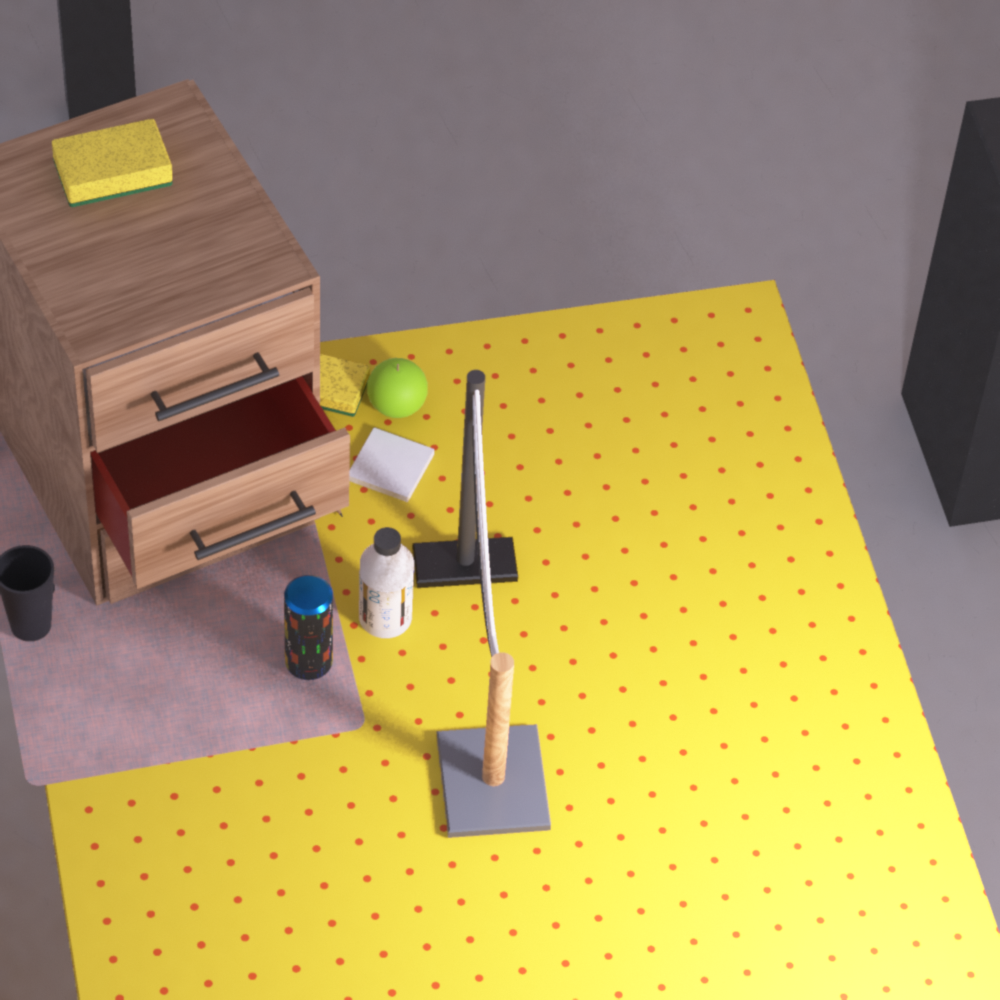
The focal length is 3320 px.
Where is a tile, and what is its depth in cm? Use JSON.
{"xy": [390, 464], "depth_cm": 384.0}
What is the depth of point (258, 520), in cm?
356.4
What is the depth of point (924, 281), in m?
5.282
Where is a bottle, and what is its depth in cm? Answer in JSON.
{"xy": [386, 585], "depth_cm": 362.5}
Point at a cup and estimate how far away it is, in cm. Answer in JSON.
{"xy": [27, 591], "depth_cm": 359.2}
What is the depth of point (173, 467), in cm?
364.7
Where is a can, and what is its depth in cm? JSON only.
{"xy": [308, 627], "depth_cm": 358.0}
